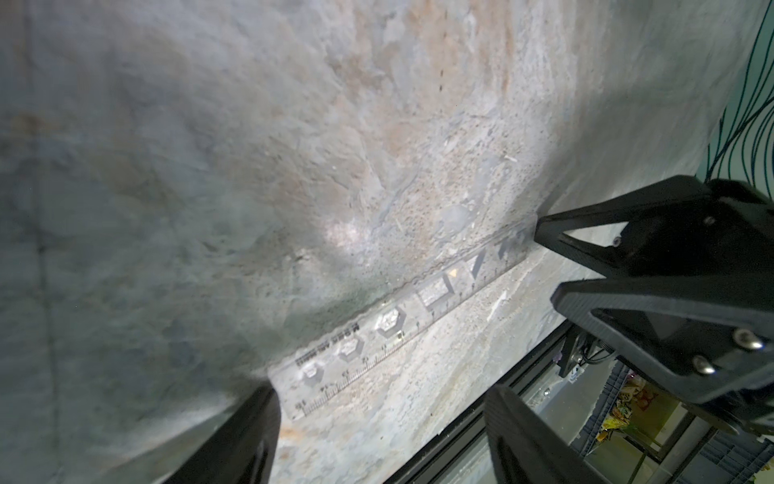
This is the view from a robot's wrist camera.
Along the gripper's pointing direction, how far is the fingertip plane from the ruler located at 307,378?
Approximately 0.010 m
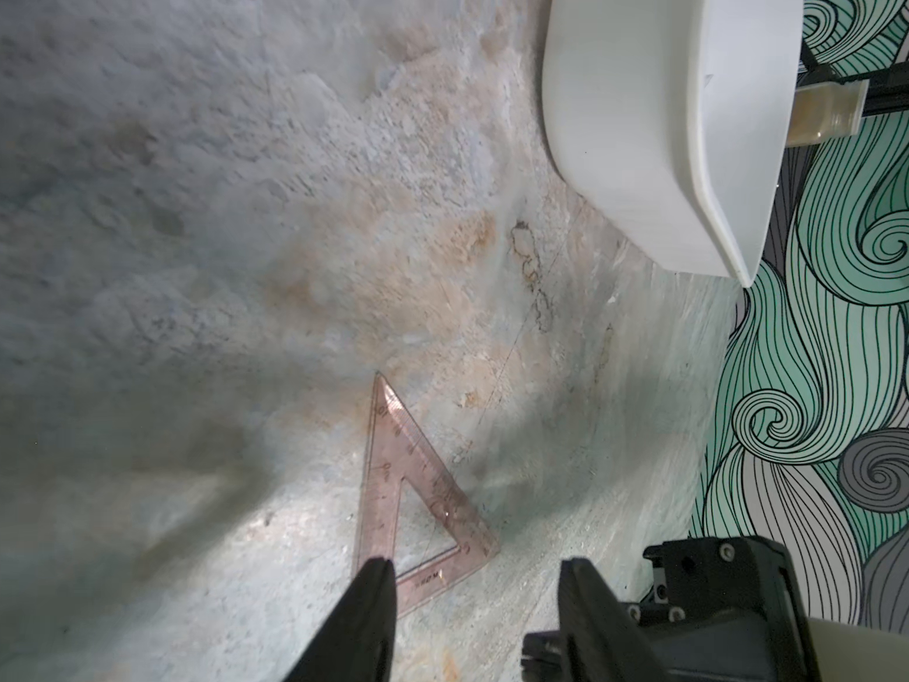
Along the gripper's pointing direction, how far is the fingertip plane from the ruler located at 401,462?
Approximately 0.045 m
